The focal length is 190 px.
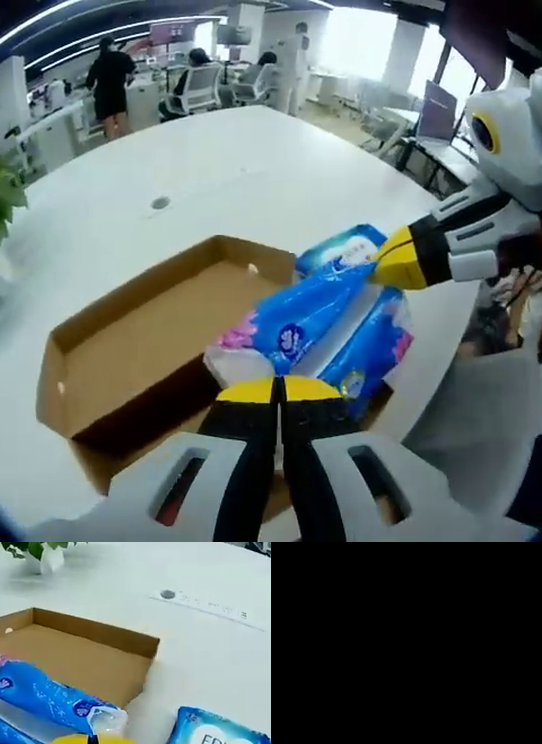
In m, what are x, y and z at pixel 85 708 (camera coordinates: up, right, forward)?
(-0.047, -0.034, 0.128)

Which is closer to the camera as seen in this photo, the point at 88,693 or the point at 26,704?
the point at 26,704

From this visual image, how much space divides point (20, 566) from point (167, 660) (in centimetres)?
79.6

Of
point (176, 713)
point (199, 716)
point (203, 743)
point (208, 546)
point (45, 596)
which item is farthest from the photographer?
point (208, 546)

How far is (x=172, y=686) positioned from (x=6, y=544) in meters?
0.651

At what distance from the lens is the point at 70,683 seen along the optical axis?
234 mm

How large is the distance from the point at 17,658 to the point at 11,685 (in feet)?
0.535

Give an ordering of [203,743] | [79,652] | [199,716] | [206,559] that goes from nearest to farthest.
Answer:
[203,743] → [199,716] → [79,652] → [206,559]

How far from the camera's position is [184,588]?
20.51 inches

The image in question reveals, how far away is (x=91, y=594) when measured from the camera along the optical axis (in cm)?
51.6

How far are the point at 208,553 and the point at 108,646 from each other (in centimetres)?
61.9

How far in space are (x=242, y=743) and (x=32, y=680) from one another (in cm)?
27.5

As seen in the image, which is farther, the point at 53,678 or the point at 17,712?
the point at 53,678

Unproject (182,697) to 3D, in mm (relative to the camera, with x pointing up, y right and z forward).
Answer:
(-89, 80, 309)

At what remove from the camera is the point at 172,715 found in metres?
0.288

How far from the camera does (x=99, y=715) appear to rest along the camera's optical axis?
0.425 ft

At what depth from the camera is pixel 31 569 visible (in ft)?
2.112

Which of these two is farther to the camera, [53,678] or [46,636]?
[46,636]

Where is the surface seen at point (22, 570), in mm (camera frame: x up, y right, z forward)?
(322, -470, 691)

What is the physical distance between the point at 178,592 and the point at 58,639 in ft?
1.090

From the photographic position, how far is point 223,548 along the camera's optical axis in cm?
75.9

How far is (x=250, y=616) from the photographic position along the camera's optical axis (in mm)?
442

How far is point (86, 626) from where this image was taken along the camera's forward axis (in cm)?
37.1
